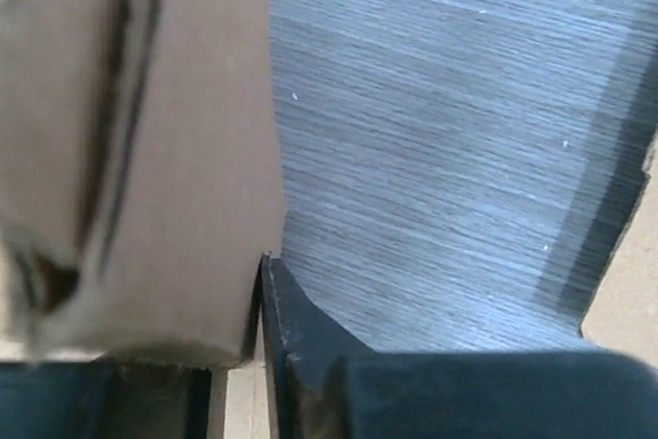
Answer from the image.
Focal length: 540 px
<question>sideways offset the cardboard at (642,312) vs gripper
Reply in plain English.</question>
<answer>The left/right gap between the gripper fingers and the cardboard at (642,312) measures 13.6 centimetres to the right.</answer>
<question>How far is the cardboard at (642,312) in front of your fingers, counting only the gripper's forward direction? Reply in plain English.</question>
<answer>Ignoring sideways offset, the cardboard at (642,312) is ahead of the fingertips along the gripper's axis by 0.6 centimetres.</answer>
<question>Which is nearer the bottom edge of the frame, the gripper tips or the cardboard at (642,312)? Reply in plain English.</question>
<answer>The cardboard at (642,312) is nearer the bottom of the frame than the gripper tips.</answer>
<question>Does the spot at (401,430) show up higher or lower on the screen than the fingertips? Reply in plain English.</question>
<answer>The spot at (401,430) is lower in the camera image.</answer>
